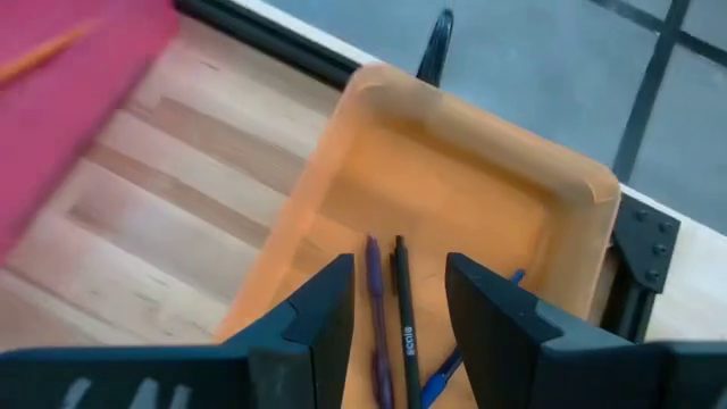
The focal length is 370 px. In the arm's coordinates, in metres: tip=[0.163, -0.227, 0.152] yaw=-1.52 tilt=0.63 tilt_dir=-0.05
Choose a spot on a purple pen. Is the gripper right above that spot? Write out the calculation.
Purple pen: pixel (377, 307)
Spot straight below the gripper: (368, 292)
Error right in the image: about 0.007 m
Error up in the image: about -0.011 m
Image right, in the arm's axes = (cos(yaw), sin(yaw)) = (cos(-1.52), sin(-1.52)) = (0.051, -0.999)
Image up, in the arm's axes = (-sin(yaw), cos(yaw)) = (0.999, 0.051)
Move = error right * image right + error up * image up = 0.007 * (0.051, -0.999) + (-0.011) * (0.999, 0.051) = (-0.011, -0.008) m
Goal = tip + move = (0.163, -0.227) + (-0.011, -0.008) = (0.152, -0.235) m
Distance to move = sqrt((-0.011)^2 + (-0.008)^2) = 0.014 m
Lined up (within 0.02 m)? 0.014 < 0.02, so yes
